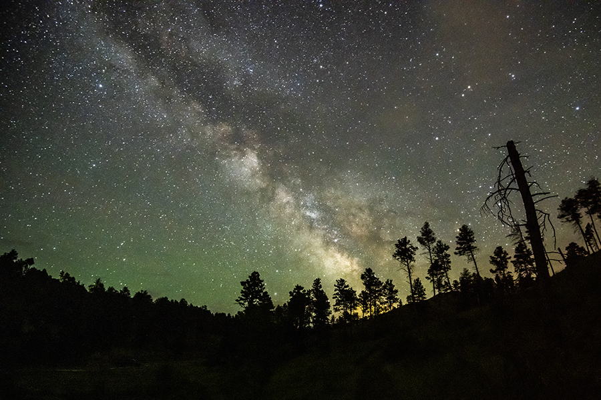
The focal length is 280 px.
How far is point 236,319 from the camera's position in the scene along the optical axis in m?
55.2

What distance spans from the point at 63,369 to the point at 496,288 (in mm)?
59460

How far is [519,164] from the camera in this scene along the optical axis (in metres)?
8.16

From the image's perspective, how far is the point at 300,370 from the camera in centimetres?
2969

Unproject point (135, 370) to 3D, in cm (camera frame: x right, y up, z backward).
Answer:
(-2496, -2588, -4319)

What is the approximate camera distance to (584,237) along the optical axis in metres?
56.8

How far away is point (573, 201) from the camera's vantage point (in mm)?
55906

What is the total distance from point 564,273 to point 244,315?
36361 millimetres

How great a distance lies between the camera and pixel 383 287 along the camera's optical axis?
7125 cm

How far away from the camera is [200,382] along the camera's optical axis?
2944cm

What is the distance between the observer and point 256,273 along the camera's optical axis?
218ft

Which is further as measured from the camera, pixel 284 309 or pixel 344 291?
pixel 344 291

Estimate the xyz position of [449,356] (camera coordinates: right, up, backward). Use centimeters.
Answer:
(944, -995, -1809)

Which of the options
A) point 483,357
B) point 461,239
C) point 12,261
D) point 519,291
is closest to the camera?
point 483,357

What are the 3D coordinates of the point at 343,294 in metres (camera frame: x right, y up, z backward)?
(10.91, -23.93, -72.12)

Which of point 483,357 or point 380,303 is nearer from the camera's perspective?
point 483,357

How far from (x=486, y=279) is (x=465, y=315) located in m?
6.67

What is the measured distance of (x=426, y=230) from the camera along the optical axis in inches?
1789

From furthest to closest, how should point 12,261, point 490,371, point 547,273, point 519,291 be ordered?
point 12,261
point 519,291
point 490,371
point 547,273

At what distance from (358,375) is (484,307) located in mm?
22109

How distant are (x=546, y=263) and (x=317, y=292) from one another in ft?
225

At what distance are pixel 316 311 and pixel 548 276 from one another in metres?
65.8
